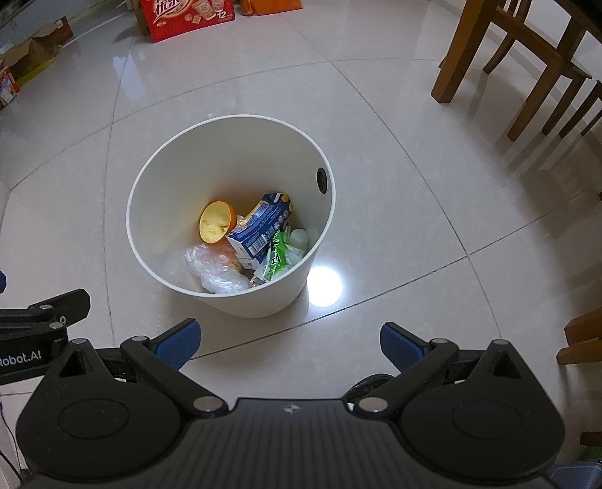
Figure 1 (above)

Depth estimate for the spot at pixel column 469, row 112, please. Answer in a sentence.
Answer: That's 69.6 cm.
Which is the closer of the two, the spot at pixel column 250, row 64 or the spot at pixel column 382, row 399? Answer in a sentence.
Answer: The spot at pixel column 382, row 399 is closest.
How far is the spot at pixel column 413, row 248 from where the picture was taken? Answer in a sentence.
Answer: It's 52.8 cm away.
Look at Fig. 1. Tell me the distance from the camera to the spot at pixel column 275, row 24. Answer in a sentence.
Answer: Its depth is about 86.2 cm.
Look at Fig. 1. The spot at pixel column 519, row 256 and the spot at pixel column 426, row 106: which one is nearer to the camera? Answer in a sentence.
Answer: The spot at pixel column 519, row 256 sits closer.
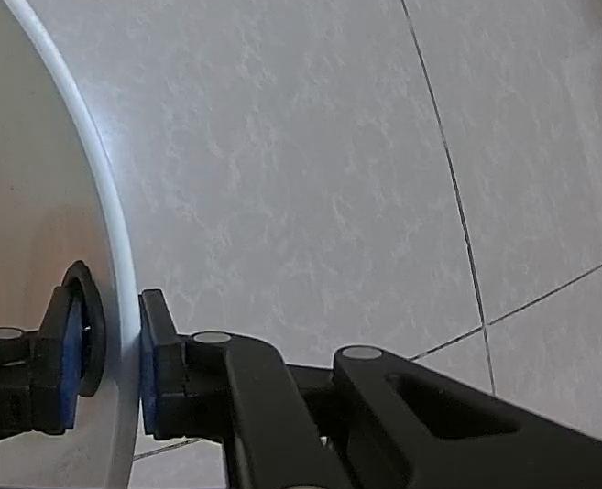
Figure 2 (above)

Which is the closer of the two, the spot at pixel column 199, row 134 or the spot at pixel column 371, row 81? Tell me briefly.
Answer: The spot at pixel column 199, row 134, I think.
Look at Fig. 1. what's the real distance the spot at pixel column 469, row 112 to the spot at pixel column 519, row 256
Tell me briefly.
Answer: Around 51.4 cm, point to point.
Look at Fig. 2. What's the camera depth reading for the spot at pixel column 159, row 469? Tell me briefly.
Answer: 33.5 cm, roughly.
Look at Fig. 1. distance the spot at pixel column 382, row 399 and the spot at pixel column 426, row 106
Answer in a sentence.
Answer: I'd say 87.5 cm.
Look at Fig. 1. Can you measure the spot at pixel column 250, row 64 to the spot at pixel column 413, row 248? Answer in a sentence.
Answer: They're about 75.4 cm apart.
